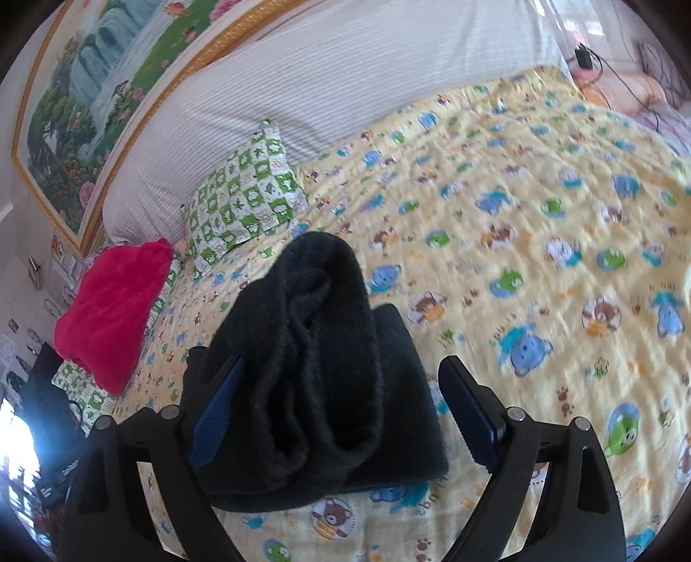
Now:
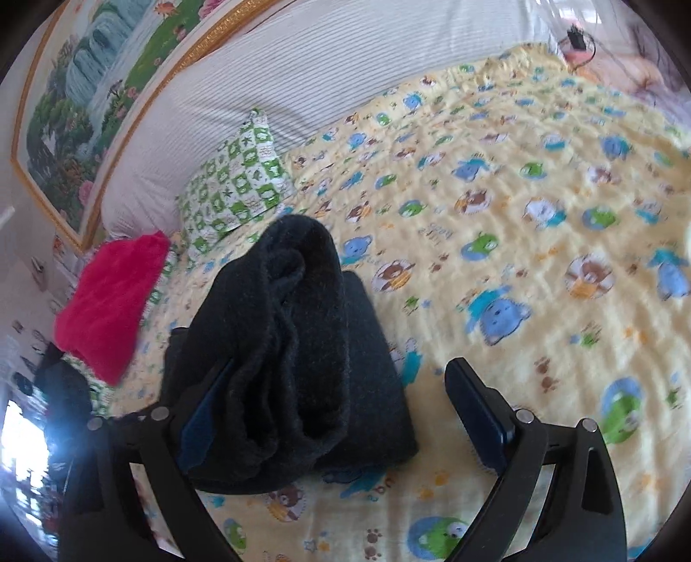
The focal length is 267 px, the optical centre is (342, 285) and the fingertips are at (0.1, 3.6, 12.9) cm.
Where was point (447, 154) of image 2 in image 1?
[470, 183]
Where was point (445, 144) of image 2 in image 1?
[466, 172]
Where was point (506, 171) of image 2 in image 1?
[528, 207]
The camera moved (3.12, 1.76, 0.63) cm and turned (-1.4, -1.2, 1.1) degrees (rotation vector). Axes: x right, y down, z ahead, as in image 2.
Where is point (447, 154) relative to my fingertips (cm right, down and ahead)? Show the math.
In image 1: (470, 183)
Lens distortion: too large to triangulate
Depth by eye ≈ 23.9 cm
Right of the camera ≈ 10.9 cm
Down from the camera ≈ -13.7 cm
From the fingertips = (right, down, depth) - fingertips = (10.9, -13.7, 23.9) - (0.1, 3.6, 12.9) = (10.8, -17.3, 11.0) cm
If I closed now, would that point be between the fingertips? no
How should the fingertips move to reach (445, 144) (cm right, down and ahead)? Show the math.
In image 1: (466, 172)
Lens distortion: too large to triangulate
Depth by eye ≈ 25.3 cm
Right of the camera ≈ 11.4 cm
Down from the camera ≈ -15.7 cm
From the fingertips = (right, down, depth) - fingertips = (11.4, -15.7, 25.3) - (0.1, 3.6, 12.9) = (11.3, -19.3, 12.4) cm
If I closed now, would that point be between the fingertips? no
